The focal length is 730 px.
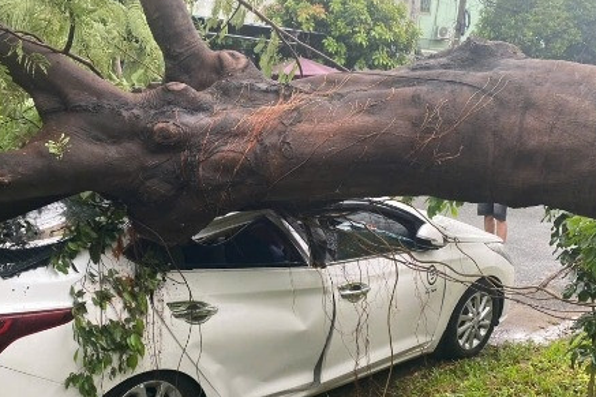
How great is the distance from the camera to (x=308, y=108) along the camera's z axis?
3.07 metres

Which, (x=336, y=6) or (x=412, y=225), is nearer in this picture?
(x=412, y=225)

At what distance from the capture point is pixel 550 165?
2.73m

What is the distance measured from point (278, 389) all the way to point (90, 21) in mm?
2316

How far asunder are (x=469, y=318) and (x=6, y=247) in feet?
11.4

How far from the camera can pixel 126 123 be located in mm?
3092

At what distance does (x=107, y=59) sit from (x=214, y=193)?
1.16 meters

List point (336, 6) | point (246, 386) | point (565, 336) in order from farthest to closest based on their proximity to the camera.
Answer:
point (336, 6), point (565, 336), point (246, 386)

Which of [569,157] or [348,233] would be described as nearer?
[569,157]

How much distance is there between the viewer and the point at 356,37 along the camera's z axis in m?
16.6

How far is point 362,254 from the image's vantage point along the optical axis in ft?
15.1

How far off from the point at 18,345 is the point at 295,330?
1.60 meters

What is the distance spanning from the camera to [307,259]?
4247 mm

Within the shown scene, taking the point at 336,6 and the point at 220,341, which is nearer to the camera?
the point at 220,341

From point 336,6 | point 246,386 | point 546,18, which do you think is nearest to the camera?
point 246,386

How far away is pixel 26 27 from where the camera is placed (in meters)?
2.73

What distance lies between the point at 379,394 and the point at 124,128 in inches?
109

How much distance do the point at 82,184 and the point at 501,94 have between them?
1756 millimetres

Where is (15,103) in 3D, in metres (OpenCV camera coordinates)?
(-1.37, -0.46, 3.47)

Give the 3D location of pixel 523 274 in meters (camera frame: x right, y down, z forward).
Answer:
(2.67, 0.91, 8.80)

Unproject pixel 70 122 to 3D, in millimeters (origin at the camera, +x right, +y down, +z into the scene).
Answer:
(-981, -329, 3089)

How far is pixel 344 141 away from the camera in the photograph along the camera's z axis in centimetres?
294

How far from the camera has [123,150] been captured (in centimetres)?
307
